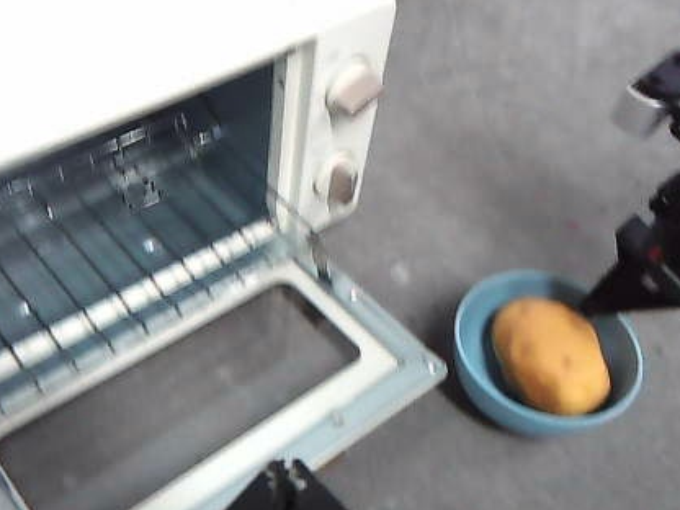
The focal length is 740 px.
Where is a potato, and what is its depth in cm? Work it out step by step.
Position in the image: (546, 345)
Opposite edges: (503, 372), (598, 340)
Span in the image = √((598 − 503)² + (372 − 340)²) = 100 px
Actual span ≈ 6.4 cm
Depth = focal length × actual span ÷ span in the image = 740 × 6.4 ÷ 100 = 47.4 cm
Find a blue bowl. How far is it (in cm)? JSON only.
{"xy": [481, 378], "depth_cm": 47.3}
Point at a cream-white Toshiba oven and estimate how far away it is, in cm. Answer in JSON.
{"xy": [154, 358], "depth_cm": 52.9}
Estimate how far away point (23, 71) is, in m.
0.381
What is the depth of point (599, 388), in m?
0.477
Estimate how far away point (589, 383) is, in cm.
47.4
